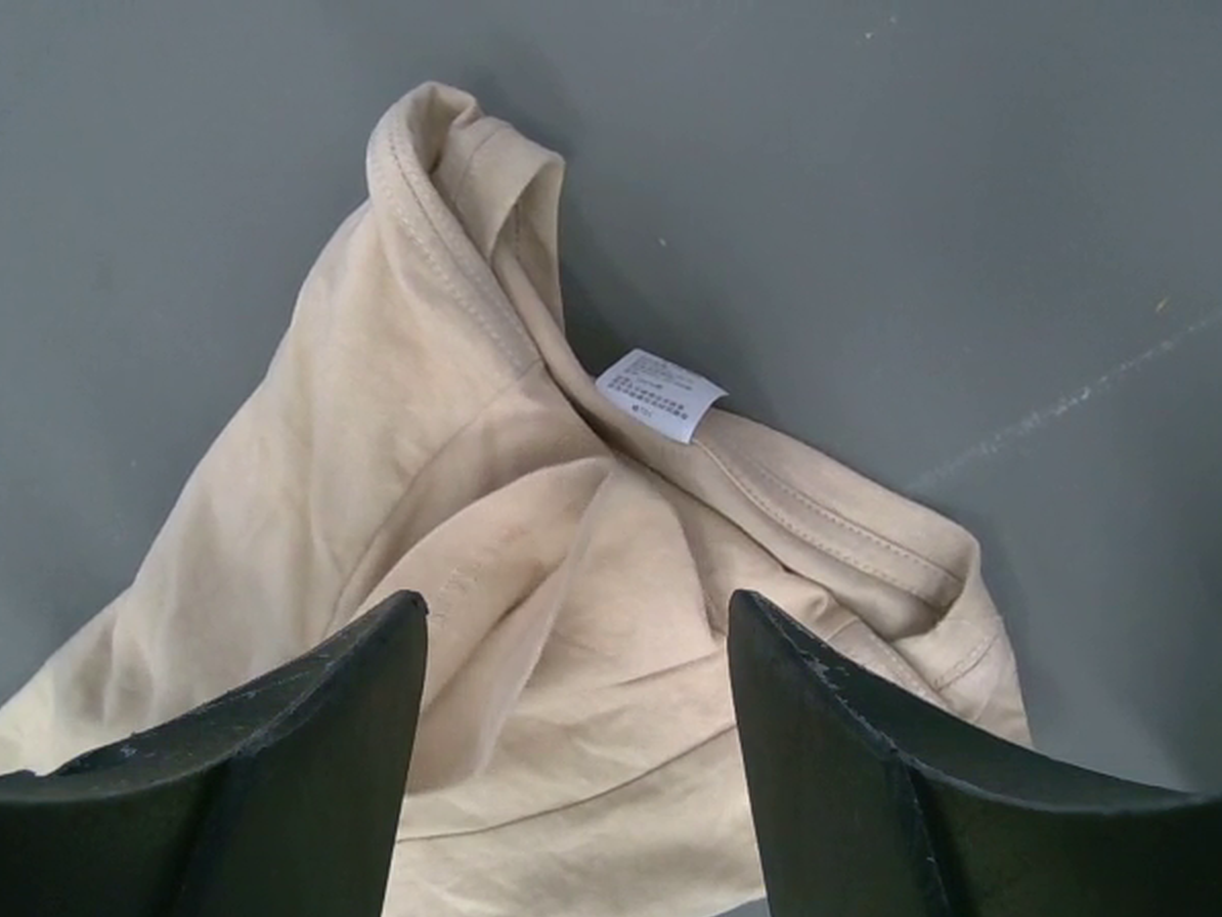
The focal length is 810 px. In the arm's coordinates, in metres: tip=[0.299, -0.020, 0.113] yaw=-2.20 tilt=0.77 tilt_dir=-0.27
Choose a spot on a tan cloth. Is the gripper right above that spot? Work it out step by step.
Tan cloth: at (424, 445)
Spot straight below the gripper: (666, 530)
Error right in the picture ≈ -0.074 m
Error up in the picture ≈ 0.020 m
Picture right, in the arm's axes = (cos(yaw), sin(yaw)) = (cos(-2.20), sin(-2.20)) = (-0.589, -0.808)
Picture up, in the arm's axes = (-sin(yaw), cos(yaw)) = (0.808, -0.589)
Move = error right * picture right + error up * picture up = -0.074 * (-0.589, -0.808) + 0.020 * (0.808, -0.589) = (0.060, 0.048) m
New position = tip + move = (0.299, -0.020) + (0.060, 0.048) = (0.359, 0.028) m
Length of the move = sqrt(0.060^2 + 0.048^2) = 0.077 m
Lined up (within 0.02 m)? 0.077 >= 0.02, so no
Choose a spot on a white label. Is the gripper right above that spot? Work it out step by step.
White label: at (647, 387)
Spot straight below the gripper: (666, 530)
Error right in the picture ≈ -0.007 m
Error up in the picture ≈ 0.039 m
Picture right, in the arm's axes = (cos(yaw), sin(yaw)) = (cos(-2.20), sin(-2.20)) = (-0.589, -0.808)
Picture up, in the arm's axes = (-sin(yaw), cos(yaw)) = (0.808, -0.589)
Move = error right * picture right + error up * picture up = -0.007 * (-0.589, -0.808) + 0.039 * (0.808, -0.589) = (0.036, -0.017) m
New position = tip + move = (0.299, -0.020) + (0.036, -0.017) = (0.335, -0.037) m
Length of the move = sqrt(0.036^2 + (-0.017)^2) = 0.040 m
Lined up (within 0.02 m)? 0.040 >= 0.02, so no
